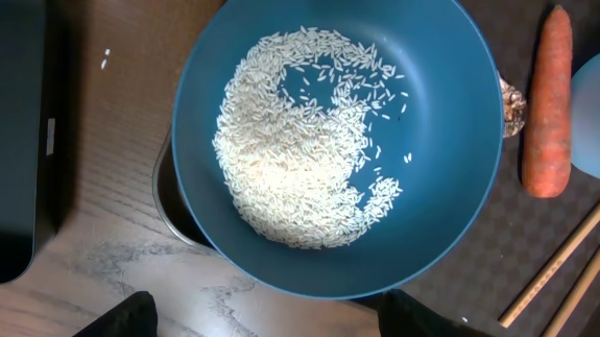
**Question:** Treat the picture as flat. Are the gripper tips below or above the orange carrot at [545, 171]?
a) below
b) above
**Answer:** a)

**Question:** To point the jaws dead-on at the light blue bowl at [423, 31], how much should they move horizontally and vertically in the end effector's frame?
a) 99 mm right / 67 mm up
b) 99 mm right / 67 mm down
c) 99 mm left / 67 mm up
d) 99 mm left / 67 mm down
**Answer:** a)

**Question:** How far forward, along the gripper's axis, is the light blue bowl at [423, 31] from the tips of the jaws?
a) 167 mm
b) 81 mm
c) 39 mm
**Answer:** a)

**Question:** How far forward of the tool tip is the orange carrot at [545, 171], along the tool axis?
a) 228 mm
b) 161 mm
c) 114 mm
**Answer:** b)

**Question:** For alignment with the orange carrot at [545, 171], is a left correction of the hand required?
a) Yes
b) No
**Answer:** b)

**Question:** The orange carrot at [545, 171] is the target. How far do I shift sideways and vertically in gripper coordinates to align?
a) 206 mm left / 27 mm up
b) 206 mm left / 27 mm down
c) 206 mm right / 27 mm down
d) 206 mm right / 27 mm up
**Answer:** c)

